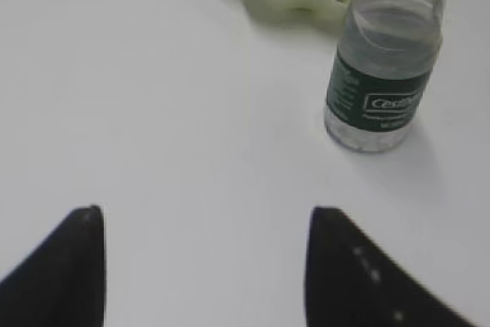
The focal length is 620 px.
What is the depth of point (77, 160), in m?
0.43
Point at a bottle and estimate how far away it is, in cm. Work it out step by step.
Location: (388, 50)
Edges: (345, 17), (441, 42)
Size in the image = sqrt((441 - 345)^2 + (42 - 17)^2) = 99 px
Real size ≈ 5.7 cm
Depth = focal length * real size / size in the image = 620 * 5.7 / 99 = 35.7 cm
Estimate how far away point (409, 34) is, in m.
0.36
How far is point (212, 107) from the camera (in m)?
0.46
